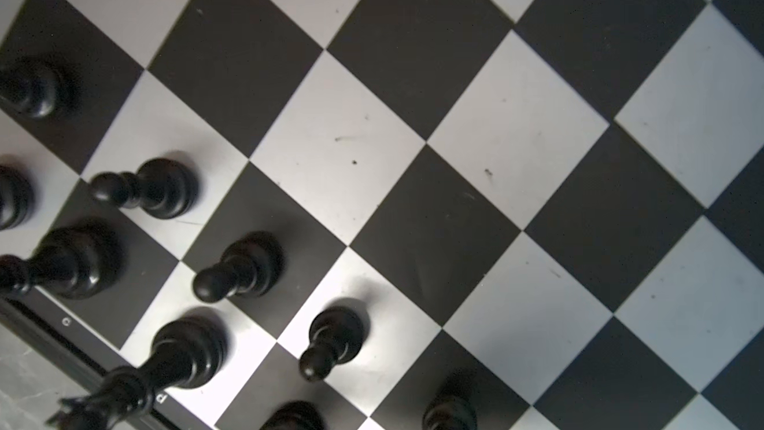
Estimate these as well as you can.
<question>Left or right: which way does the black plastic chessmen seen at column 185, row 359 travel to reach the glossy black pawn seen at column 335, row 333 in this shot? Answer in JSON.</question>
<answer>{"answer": "right"}</answer>
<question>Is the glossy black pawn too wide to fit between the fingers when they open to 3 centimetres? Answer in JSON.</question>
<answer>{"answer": false}</answer>
